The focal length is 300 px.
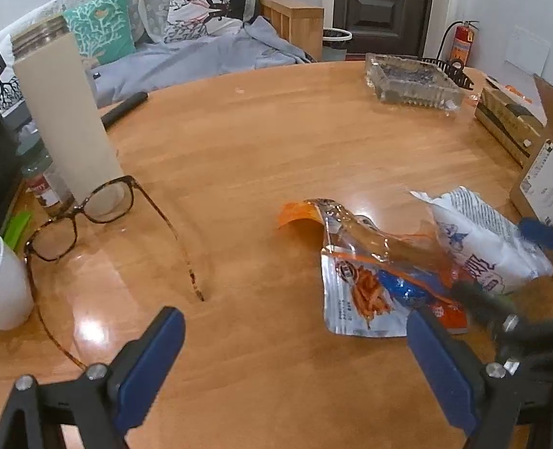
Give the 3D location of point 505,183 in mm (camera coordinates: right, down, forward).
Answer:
(289, -53, 291)

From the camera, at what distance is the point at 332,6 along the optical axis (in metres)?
1.403

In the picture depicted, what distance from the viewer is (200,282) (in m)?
0.226

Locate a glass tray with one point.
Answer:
(413, 82)

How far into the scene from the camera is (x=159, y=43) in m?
1.139

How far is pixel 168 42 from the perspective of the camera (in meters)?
1.145

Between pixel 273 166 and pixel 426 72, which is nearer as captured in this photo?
pixel 273 166

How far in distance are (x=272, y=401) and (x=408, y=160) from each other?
291mm

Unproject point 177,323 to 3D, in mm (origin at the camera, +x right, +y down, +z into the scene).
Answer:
(-41, 40, 112)

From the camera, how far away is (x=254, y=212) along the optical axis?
272 mm

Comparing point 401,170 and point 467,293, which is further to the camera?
point 401,170

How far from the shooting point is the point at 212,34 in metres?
1.136

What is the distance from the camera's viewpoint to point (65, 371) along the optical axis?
0.172 metres

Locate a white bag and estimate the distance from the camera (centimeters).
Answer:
[486,238], 16.2 centimeters

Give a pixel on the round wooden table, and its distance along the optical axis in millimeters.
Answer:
(249, 132), 363 millimeters

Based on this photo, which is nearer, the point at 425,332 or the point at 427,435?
the point at 425,332

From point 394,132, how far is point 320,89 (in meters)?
0.158

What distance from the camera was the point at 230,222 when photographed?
26.5 cm

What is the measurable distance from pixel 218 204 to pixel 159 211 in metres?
0.060

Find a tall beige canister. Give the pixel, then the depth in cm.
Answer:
(66, 123), 20.4 cm

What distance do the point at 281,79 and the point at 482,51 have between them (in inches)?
79.03
